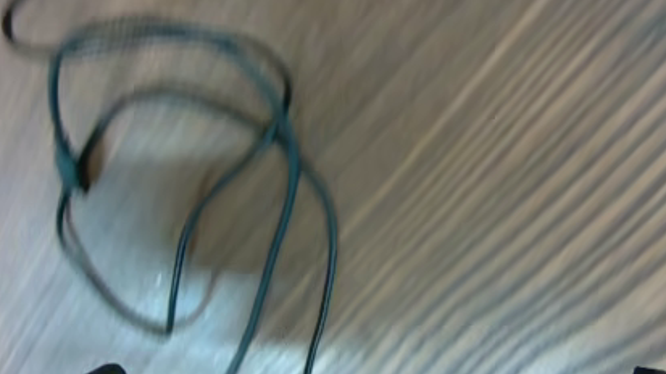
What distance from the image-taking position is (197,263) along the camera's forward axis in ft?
0.907

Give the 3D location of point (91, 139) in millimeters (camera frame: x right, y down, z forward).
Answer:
(-125, -24, 286)

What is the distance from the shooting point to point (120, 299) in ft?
0.985

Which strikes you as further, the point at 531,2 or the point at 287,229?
the point at 287,229

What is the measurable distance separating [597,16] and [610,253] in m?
0.093

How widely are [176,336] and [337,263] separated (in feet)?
0.351

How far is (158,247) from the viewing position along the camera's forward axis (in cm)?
28.3

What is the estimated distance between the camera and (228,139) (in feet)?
0.839

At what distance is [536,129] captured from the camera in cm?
20.3

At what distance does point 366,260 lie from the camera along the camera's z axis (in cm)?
24.1

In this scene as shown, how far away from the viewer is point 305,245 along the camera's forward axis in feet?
0.824

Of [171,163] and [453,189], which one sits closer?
[453,189]

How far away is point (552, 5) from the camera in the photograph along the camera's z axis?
0.193m

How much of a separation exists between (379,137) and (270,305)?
4.04 inches

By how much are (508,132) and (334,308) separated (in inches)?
4.56

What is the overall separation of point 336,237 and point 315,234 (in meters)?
0.011

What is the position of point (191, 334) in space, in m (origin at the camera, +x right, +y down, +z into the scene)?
(-0.075, 0.079, 0.287)

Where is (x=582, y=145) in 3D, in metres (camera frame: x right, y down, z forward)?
(0.099, -0.016, 0.198)

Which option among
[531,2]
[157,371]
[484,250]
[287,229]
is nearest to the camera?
[531,2]

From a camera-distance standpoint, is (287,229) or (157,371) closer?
(287,229)

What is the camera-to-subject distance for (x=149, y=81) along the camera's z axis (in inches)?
10.48

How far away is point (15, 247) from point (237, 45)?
0.189 metres

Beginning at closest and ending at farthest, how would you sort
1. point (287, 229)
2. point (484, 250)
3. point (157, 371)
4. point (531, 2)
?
1. point (531, 2)
2. point (484, 250)
3. point (287, 229)
4. point (157, 371)
